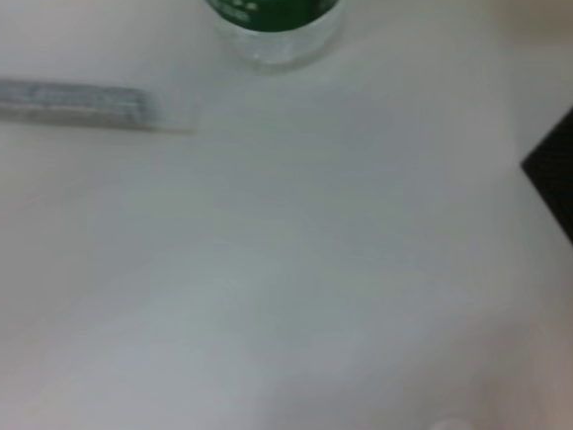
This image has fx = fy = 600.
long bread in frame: no
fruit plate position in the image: can't see any fruit plate
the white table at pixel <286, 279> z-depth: 22 cm
